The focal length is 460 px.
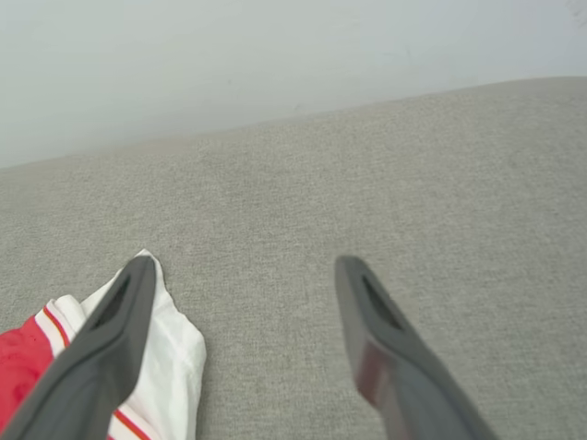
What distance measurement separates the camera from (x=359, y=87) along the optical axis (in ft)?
2.10

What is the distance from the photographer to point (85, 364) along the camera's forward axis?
0.233 ft

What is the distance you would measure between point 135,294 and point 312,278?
0.20 metres

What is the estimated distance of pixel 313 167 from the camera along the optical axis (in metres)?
0.38

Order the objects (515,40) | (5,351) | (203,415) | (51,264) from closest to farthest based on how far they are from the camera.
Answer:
(203,415)
(5,351)
(51,264)
(515,40)

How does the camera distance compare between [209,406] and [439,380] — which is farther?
[209,406]

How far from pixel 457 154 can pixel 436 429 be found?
1.070 ft

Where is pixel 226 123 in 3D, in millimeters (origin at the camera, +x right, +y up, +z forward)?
(-100, 143, 661)

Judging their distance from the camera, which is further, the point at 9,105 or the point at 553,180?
the point at 9,105

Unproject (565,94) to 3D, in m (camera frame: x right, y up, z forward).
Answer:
(0.244, 0.113, 0.437)

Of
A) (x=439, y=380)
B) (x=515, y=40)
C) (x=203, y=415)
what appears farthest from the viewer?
(x=515, y=40)

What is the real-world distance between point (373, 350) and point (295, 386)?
0.16m

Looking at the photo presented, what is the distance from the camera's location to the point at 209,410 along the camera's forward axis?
0.752ft

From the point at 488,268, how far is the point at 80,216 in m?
0.31

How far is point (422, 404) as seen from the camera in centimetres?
7.4

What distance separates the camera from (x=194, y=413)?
8.41 inches

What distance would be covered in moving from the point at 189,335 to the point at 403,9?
49.9cm

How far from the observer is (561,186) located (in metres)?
0.33

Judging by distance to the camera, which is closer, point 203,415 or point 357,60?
point 203,415

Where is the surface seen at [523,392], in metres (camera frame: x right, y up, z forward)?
(0.111, -0.083, 0.225)

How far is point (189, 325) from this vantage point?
0.843 feet

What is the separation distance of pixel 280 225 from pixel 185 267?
0.07 m

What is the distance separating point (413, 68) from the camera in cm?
62.8
